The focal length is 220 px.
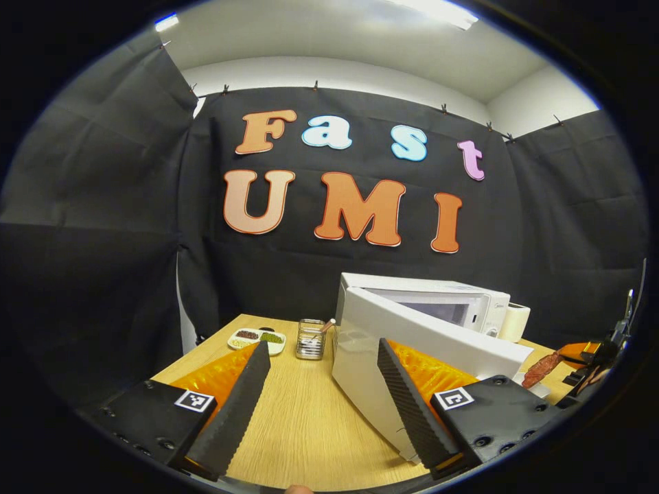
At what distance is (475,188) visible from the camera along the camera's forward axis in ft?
3.063

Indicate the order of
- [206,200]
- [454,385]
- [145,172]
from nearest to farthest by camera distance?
[454,385] → [145,172] → [206,200]

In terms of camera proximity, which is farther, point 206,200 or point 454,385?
point 206,200

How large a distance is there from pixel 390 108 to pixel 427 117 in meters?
0.223

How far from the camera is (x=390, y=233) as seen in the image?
89.0cm

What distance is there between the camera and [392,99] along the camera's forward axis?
0.932 m

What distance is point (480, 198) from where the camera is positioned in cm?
93.2

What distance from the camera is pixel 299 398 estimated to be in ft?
1.053

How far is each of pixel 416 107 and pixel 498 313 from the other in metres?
1.218

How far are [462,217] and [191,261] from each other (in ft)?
4.200

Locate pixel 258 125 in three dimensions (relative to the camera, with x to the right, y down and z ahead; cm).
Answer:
(-33.3, -67.3, 87.0)

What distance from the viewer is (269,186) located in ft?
2.812

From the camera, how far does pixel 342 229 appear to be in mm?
880

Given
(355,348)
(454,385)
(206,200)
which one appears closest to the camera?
(454,385)

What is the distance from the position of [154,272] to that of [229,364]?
82.6 cm

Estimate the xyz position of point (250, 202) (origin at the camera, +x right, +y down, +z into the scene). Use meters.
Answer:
(-0.326, -0.213, 0.851)

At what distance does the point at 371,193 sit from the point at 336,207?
164mm

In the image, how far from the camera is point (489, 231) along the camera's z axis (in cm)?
92.5

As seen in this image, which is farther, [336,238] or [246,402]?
[336,238]

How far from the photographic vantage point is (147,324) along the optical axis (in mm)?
579

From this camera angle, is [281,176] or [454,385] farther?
[281,176]

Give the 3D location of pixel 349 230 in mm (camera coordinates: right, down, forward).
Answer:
(79, -77, 878)

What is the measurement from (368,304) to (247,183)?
780 mm
